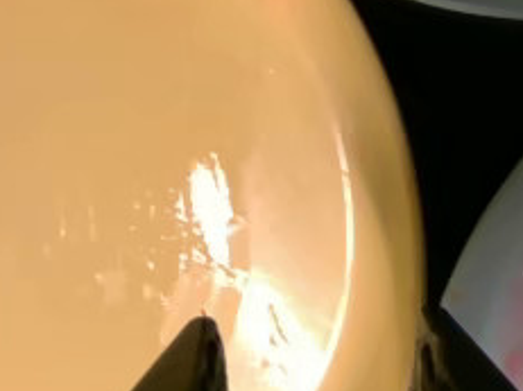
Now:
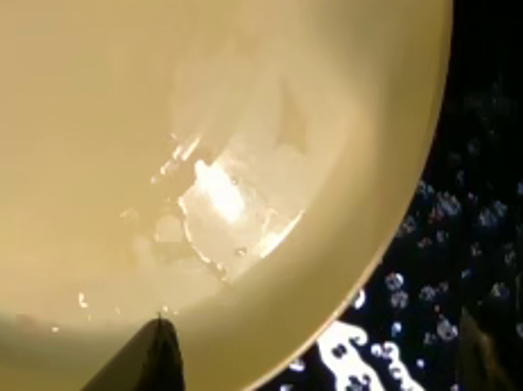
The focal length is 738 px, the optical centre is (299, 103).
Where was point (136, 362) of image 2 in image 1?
on the gripper
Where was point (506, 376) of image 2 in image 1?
on the gripper
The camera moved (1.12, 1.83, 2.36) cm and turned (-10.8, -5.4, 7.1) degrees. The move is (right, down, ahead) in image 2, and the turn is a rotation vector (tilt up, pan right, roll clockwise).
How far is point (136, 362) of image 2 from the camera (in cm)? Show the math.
In image 1: it moves with the camera, so can't triangulate
Depth ≈ 7.9 cm
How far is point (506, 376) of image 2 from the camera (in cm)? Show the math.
In image 1: it moves with the camera, so can't triangulate
Depth ≈ 7.3 cm
